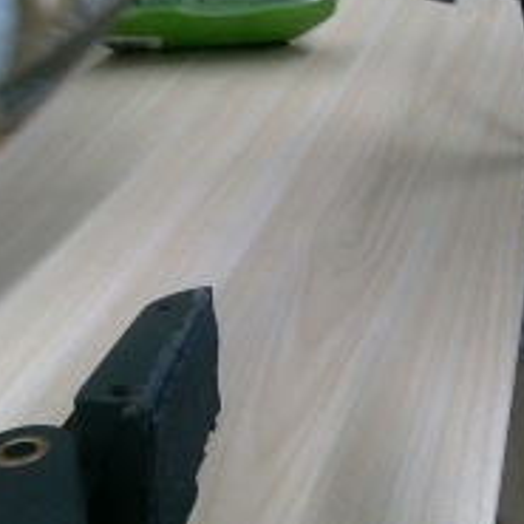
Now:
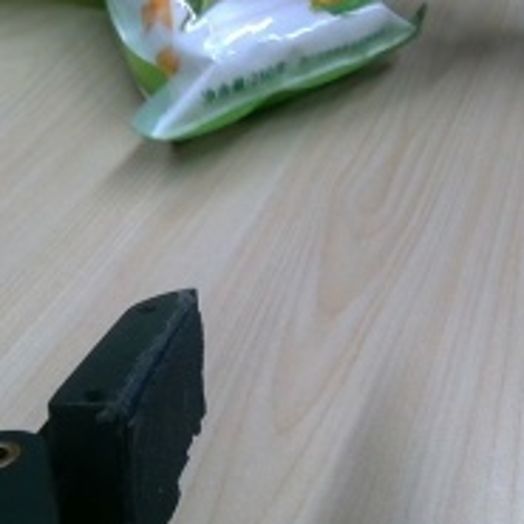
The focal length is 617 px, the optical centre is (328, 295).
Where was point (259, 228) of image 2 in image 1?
[245, 264]
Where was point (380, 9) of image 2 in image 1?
moved
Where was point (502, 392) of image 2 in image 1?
[471, 415]
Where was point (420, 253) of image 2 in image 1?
[397, 286]
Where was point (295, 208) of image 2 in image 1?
[280, 245]
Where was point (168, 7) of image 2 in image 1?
moved
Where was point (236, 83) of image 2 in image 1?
moved
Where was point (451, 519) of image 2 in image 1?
out of view
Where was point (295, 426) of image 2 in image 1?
[277, 450]
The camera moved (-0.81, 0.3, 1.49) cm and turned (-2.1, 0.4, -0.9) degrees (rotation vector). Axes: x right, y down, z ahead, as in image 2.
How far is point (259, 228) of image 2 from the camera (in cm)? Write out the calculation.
Match in image 1: (245, 264)
Lens distortion: small
Corrected for the turn = (245, 264) rotated by (2.1, -0.4, 0.9) degrees = (241, 240)
Parallax in x = 241 - 259 = -18 px
Pixels from centre = 241 - 328 = -87 px
Depth = (focal length · move right - pixels from centre · move ahead) / parallax = (617 · (-0.81) - (-87) · 1.49) / (-18) = (-499.77 - (-129.63)) / (-18) = -370.14 / (-18) = 20.6 cm
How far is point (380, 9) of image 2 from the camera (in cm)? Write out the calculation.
Match in image 1: it moved, so can't triangulate
Depth ≈ 25.9 cm
